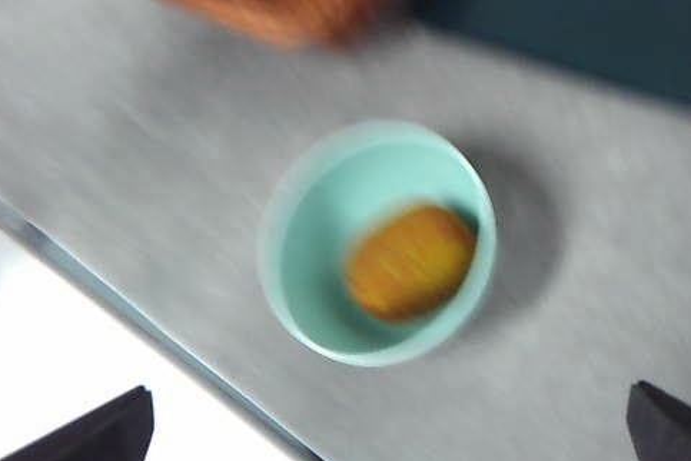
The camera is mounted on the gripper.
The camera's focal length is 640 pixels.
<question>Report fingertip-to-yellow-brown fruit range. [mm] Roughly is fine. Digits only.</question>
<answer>189</answer>
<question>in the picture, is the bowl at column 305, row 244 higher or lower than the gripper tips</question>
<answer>higher</answer>
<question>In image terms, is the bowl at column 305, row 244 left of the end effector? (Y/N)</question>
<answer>Y</answer>
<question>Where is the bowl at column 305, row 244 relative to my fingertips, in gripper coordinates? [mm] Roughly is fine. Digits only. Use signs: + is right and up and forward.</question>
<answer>-46, -51, 220</answer>
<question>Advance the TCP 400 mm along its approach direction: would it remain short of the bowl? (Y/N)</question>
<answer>N</answer>
